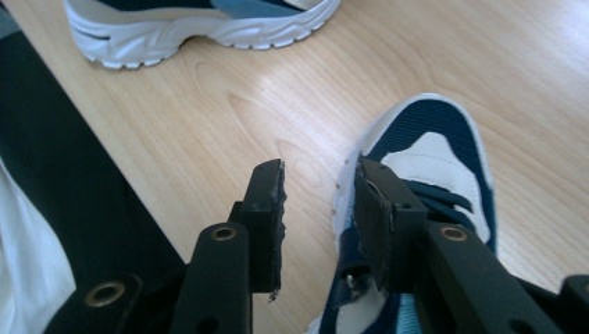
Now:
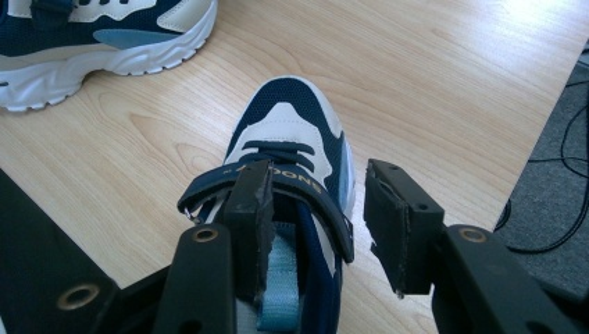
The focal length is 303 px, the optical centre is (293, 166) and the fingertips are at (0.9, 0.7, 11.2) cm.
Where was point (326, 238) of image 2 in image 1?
out of view
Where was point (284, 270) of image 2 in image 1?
out of view
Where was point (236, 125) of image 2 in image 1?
[370, 146]
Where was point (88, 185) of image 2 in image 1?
[178, 167]
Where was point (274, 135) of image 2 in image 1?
[422, 174]
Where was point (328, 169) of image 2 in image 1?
[485, 231]
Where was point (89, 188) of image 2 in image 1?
[179, 170]
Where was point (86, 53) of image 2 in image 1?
[195, 17]
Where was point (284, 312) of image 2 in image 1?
out of view
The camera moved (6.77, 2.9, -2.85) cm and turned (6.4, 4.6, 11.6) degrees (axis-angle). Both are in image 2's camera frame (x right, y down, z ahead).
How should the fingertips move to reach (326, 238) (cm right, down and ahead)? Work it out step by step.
Same point in image 1: out of view, so can't triangulate
Depth by eye ≈ 13.2 cm
Right of the camera = (x - centre x) * depth / focal length = (326 - 293) * 13.2 / 303 = 1.4 cm
Down from the camera = (y - centre y) * depth / focal length = (238 - 166) * 13.2 / 303 = 3.1 cm
Offset = (right, down, depth) - fingertips = (1.4, 3.1, 13.2) - (0.9, 0.7, 11.2) = (0.5, 2.4, 2.0) cm
If I closed now, would that point be between the fingertips? no
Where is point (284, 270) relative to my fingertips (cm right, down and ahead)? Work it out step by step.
Same point in image 1: out of view, so can't triangulate
Depth by eye ≈ 16.0 cm
Right of the camera = (x - centre x) * depth / focal length = (284 - 293) * 16.0 / 303 = -0.5 cm
Down from the camera = (y - centre y) * depth / focal length = (270 - 166) * 16.0 / 303 = 5.5 cm
Offset = (right, down, depth) - fingertips = (-0.5, 5.5, 16.0) - (0.9, 0.7, 11.2) = (-1.4, 4.8, 4.8) cm
If I closed now, would that point be between the fingertips? no
